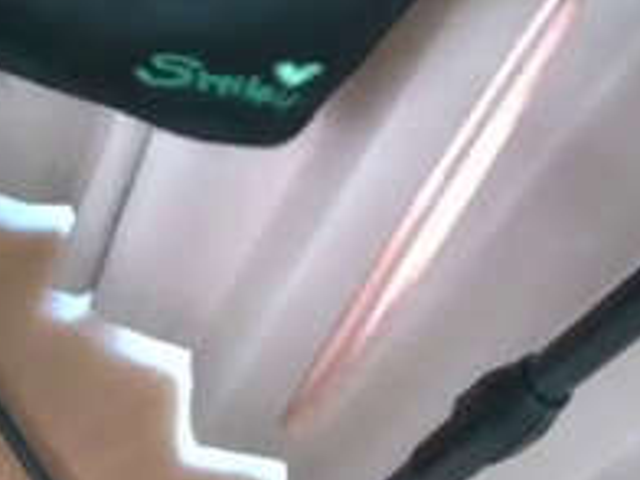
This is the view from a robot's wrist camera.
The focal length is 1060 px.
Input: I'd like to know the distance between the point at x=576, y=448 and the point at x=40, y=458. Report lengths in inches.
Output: I get 24.7 in.
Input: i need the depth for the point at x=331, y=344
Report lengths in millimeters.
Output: I'd say 1037 mm.
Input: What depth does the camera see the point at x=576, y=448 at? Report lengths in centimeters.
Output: I'd say 88.6 cm.
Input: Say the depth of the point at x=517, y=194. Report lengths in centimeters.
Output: About 80.9 cm.
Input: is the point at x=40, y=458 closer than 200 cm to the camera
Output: yep
